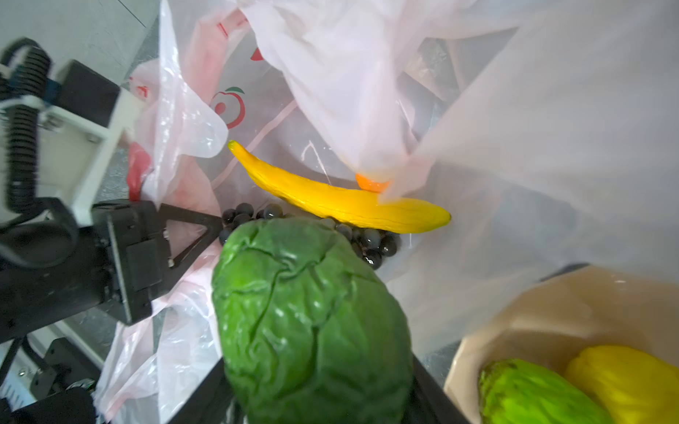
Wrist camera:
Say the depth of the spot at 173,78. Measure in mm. Close to 133 mm.
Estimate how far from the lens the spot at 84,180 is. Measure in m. 0.133 m from the camera.
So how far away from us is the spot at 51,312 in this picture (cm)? About 12.5 cm.
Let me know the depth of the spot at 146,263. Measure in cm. Depth: 14.2 cm.
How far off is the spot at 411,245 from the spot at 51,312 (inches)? I'd say 10.5 in.
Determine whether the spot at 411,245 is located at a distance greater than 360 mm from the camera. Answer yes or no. no
